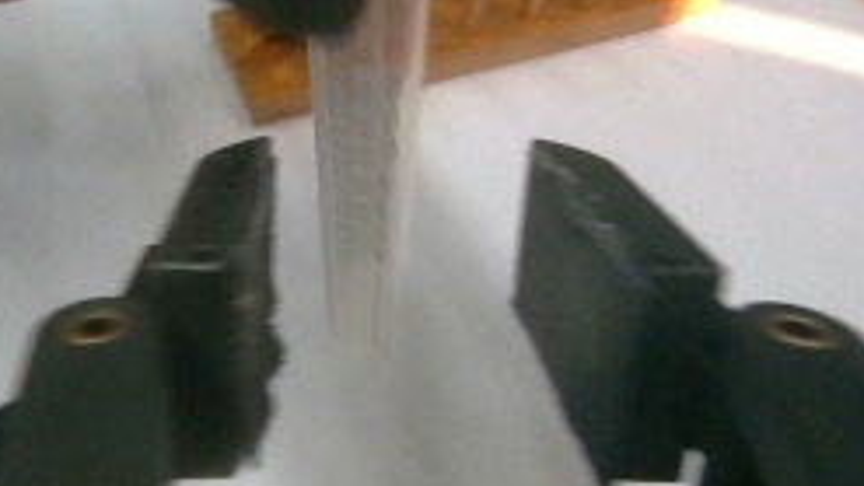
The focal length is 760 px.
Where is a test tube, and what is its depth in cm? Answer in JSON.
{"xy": [369, 57], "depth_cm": 10.3}
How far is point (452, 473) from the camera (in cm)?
21.6
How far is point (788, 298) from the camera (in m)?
0.258
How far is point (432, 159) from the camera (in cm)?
30.5
